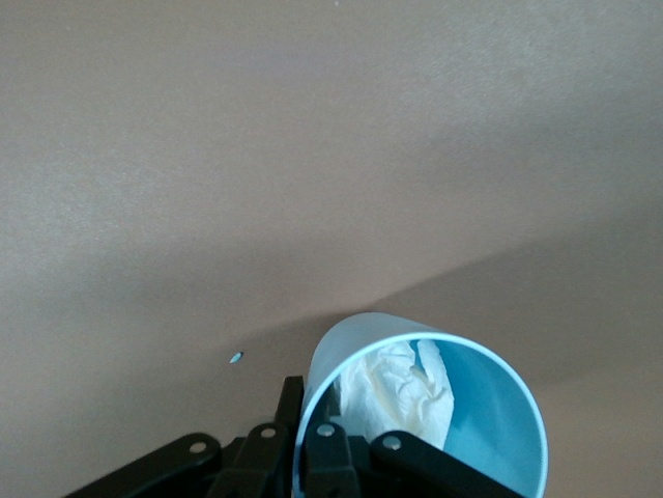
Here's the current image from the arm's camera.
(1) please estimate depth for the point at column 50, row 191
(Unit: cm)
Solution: Close to 19.3 cm.
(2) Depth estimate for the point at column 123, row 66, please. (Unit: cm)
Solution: 18.3 cm, roughly.
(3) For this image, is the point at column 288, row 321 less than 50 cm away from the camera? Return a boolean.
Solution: True
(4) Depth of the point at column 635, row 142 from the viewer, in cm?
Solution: Close to 18.8 cm.
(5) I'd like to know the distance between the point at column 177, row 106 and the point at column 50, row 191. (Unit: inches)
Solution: It's about 3.0 in.
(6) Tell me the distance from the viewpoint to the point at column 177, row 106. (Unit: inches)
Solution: The camera is 7.3 in from the point at column 177, row 106.
